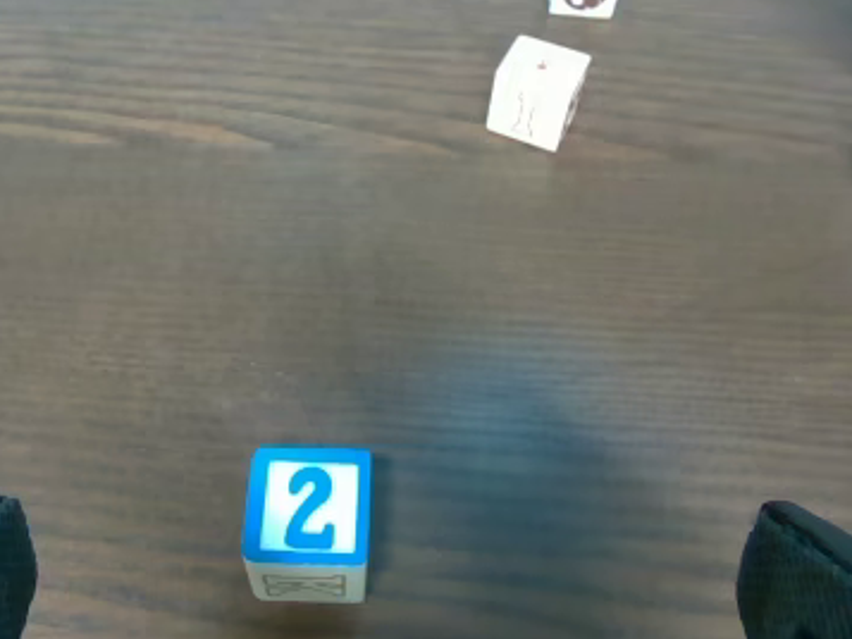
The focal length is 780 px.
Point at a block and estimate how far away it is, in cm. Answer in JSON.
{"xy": [309, 480], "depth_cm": 19.0}
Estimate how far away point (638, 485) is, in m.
0.226
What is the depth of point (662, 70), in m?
0.350
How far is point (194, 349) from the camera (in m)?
0.250
